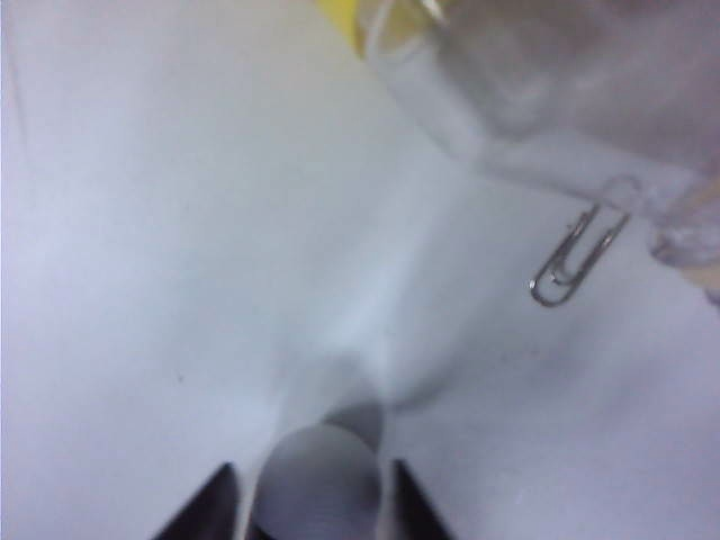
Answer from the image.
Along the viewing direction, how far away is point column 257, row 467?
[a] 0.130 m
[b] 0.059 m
a
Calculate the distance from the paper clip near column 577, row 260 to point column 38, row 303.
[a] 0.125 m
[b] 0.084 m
a
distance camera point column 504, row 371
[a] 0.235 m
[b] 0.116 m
b
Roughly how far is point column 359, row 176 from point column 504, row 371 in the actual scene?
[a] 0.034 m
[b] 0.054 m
b
